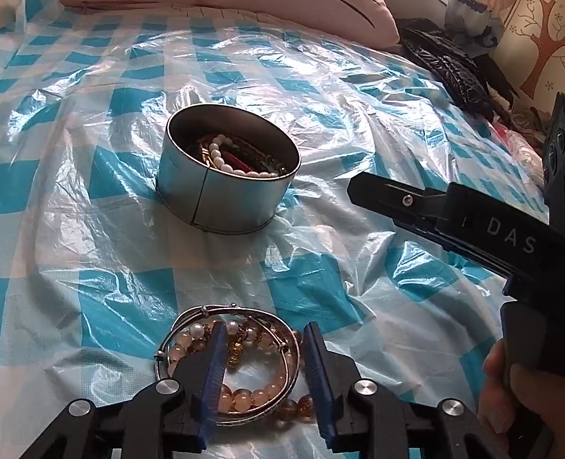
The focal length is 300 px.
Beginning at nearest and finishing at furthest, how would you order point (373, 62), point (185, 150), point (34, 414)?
point (34, 414) → point (185, 150) → point (373, 62)

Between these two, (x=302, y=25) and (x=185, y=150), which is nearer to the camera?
(x=185, y=150)

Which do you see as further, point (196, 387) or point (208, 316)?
point (208, 316)

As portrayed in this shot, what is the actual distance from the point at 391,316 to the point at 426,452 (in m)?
0.130

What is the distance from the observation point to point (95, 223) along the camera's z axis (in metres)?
0.157

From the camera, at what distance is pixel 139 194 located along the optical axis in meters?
0.186

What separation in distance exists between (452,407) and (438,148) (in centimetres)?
42.0

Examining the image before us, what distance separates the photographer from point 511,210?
8.4cm

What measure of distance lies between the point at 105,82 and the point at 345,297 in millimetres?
333

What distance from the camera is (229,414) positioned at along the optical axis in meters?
0.105

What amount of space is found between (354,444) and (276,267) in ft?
0.437

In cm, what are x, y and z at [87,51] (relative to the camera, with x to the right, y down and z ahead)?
(-31.9, -31.5, 35.6)

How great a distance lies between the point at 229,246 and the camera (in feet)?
0.630

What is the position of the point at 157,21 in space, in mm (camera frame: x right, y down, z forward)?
(-280, -504, 533)

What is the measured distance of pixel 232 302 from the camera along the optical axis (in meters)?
0.163

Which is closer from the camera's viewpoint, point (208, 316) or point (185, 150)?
point (208, 316)

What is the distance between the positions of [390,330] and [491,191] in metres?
0.395

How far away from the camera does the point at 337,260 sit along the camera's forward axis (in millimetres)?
208

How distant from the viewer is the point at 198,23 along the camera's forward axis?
0.574m

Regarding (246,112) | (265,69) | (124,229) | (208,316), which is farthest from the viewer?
(265,69)

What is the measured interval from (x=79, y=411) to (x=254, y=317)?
10.3cm

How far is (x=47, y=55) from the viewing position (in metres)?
0.308

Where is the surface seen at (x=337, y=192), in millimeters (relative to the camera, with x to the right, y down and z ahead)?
(49, -34, 263)
